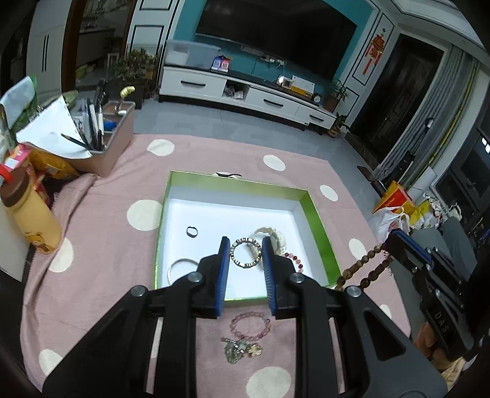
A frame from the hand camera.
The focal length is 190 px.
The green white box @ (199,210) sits 347 millimetres from the camera.
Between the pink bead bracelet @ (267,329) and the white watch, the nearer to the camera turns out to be the pink bead bracelet.
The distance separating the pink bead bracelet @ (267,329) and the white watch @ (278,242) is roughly 149 millimetres.
